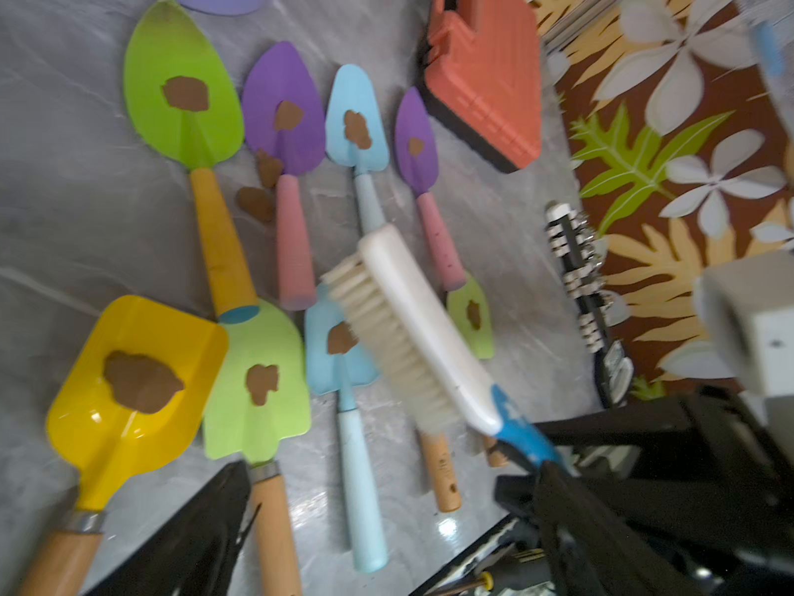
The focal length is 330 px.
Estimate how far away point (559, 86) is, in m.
0.73
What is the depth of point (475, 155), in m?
0.45
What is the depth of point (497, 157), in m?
0.45
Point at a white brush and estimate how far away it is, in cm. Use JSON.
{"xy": [379, 288], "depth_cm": 12.2}
